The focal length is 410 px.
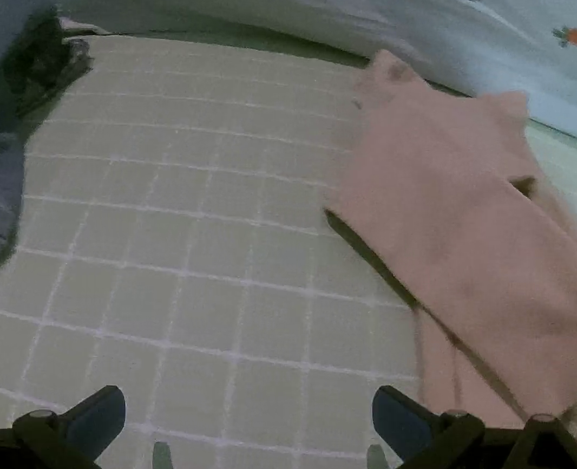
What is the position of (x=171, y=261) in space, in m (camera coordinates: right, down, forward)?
(-0.071, 0.016, 0.239)

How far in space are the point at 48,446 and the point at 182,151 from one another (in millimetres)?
260

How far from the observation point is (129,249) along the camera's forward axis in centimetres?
23.9

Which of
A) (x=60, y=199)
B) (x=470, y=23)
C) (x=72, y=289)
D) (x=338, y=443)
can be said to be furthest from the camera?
(x=470, y=23)

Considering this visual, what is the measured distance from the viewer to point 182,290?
0.749ft

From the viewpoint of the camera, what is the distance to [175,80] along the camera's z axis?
14.35 inches

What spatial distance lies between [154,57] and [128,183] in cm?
19.8

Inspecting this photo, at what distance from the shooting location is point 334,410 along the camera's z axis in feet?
0.653

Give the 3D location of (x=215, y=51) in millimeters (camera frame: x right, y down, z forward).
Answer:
(-75, -204, 412)

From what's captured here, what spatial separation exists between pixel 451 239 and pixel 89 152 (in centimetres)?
27.4

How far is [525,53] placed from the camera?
38.0 centimetres

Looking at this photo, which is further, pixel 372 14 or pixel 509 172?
pixel 372 14

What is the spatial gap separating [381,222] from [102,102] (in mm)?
266

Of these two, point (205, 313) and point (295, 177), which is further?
point (295, 177)

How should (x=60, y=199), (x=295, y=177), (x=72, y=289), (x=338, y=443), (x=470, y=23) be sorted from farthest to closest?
(x=470, y=23) → (x=295, y=177) → (x=60, y=199) → (x=72, y=289) → (x=338, y=443)

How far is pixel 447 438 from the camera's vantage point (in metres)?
0.079

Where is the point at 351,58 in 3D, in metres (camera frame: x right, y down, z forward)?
(0.077, -0.208, 0.443)

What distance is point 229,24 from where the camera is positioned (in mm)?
425

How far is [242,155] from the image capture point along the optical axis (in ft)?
1.007

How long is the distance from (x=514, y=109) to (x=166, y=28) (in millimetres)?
394

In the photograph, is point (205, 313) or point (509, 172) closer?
point (205, 313)

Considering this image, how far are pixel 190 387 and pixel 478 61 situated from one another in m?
0.448

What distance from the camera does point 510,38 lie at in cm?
37.0
